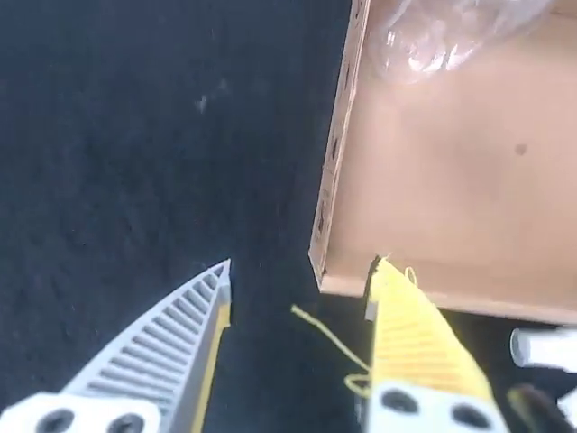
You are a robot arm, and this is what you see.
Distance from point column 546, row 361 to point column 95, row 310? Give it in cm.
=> 24.4 centimetres
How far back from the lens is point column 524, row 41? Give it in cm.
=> 20.2 centimetres
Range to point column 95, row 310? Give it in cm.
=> 22.0 centimetres
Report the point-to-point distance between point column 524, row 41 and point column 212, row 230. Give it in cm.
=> 18.2 centimetres
